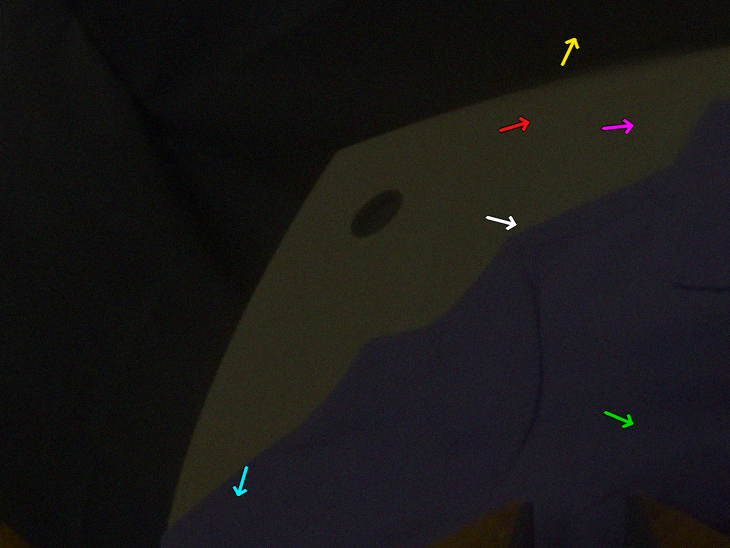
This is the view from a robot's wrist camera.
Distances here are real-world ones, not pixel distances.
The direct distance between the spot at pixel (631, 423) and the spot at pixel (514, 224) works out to 6.5 inches.
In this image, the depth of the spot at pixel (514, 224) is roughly 11.6 inches.
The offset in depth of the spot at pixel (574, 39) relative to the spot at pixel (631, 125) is 2.8 inches.
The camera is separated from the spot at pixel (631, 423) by 6.6 inches.
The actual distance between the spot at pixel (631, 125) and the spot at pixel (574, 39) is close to 5.4 inches.
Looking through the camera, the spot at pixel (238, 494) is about 11.3 inches away.
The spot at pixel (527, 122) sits 14.3 inches from the camera.
